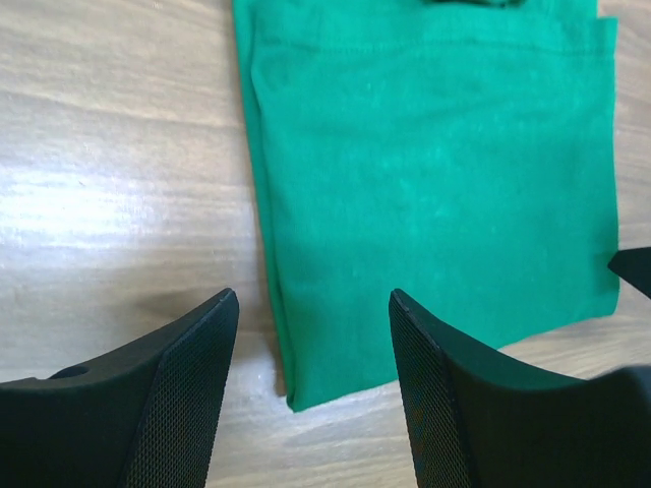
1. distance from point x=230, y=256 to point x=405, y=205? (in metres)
It comes to 0.095 metres.
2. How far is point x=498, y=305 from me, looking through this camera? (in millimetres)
That's 234 millimetres.
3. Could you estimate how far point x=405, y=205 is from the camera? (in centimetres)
It's 21.3 centimetres away.
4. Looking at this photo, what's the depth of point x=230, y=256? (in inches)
The depth is 7.1 inches.
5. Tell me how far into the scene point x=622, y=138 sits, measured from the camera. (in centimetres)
30.3 centimetres or so.
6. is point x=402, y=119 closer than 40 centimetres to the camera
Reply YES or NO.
YES
